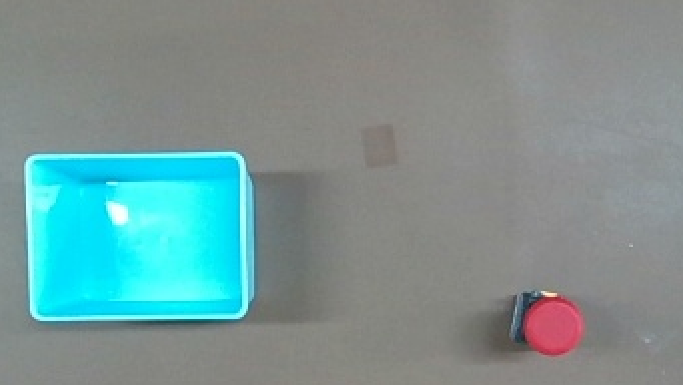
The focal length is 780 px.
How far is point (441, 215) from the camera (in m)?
0.574
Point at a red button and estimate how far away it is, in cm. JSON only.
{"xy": [551, 321], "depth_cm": 50.6}
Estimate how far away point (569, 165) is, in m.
0.571
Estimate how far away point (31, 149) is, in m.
0.570
